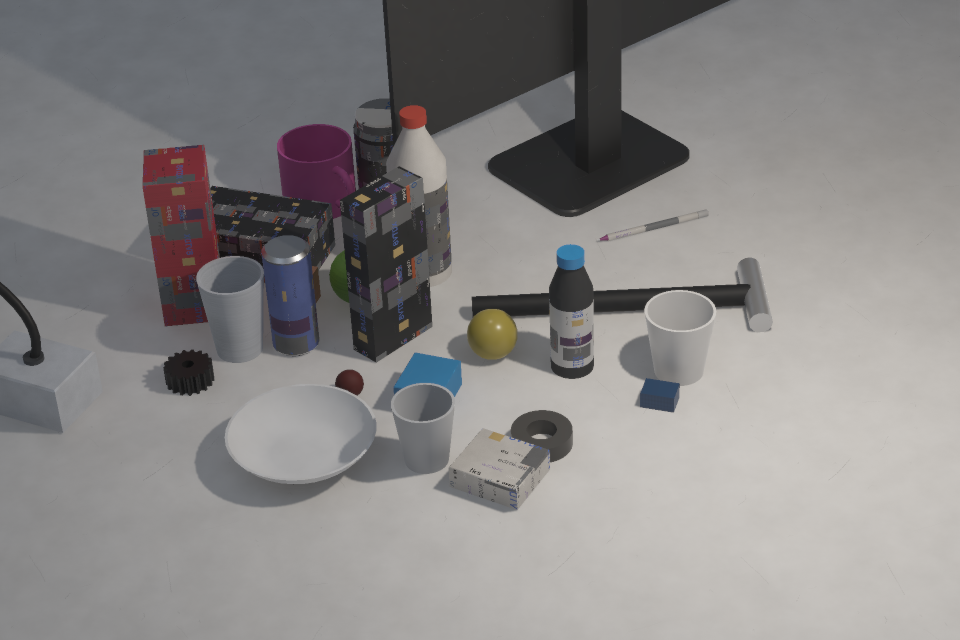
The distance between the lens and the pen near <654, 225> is 8.2 feet.
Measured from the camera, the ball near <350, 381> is 7.4 feet away.
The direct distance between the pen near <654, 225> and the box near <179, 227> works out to 1.9 feet.
